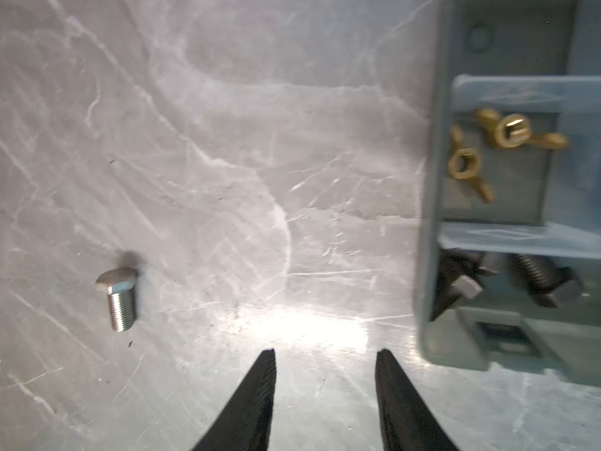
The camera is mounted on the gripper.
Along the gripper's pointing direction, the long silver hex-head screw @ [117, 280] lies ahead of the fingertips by 0.103 m.
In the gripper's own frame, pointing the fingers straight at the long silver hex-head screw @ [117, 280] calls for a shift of 0.168 m to the left and 0.047 m down.
